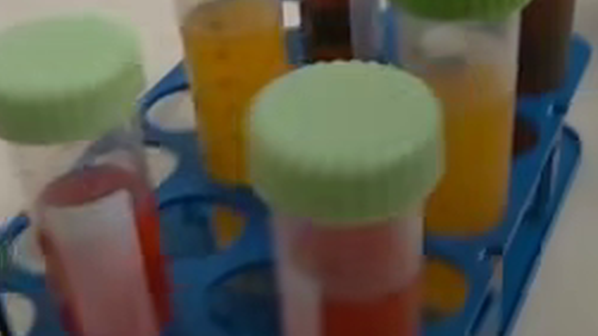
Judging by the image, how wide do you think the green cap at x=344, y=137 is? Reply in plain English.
From the image, the width of the green cap at x=344, y=137 is estimated at 0.032 m.
